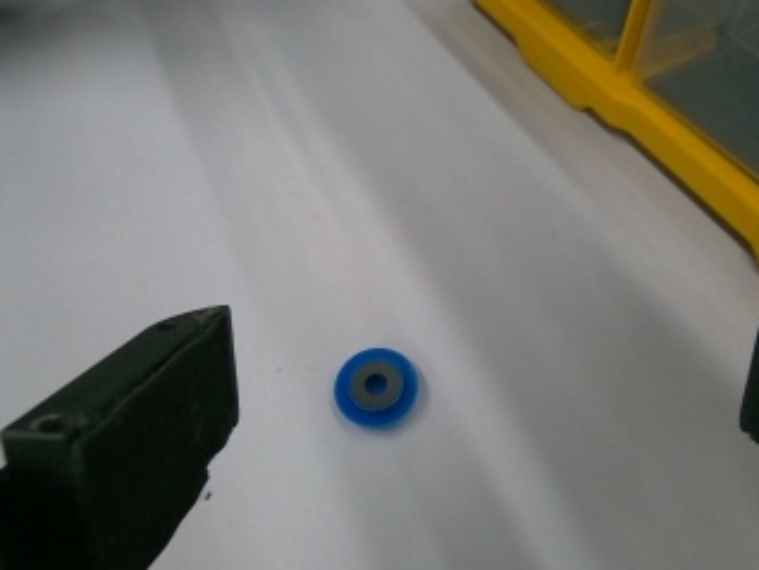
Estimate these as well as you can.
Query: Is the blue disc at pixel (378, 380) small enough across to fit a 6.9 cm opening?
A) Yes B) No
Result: A)
